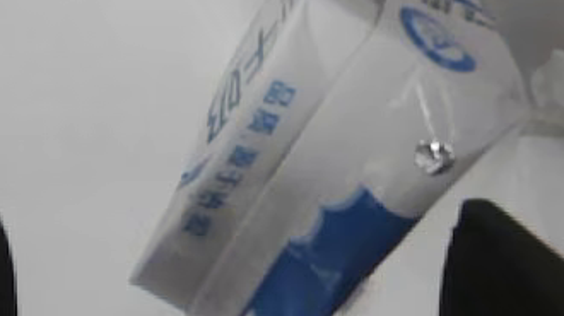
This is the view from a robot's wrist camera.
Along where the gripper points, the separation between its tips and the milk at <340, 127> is 0.013 metres.
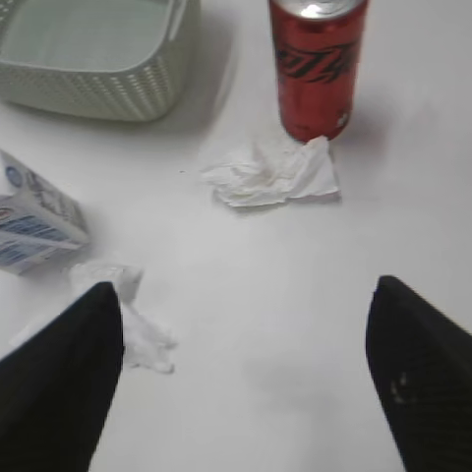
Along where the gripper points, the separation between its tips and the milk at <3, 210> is 0.171 metres.
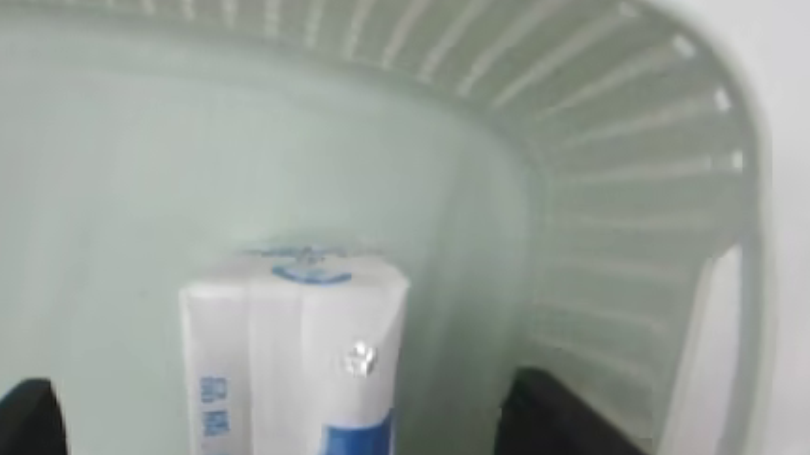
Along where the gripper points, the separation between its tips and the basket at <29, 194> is 0.135 metres.
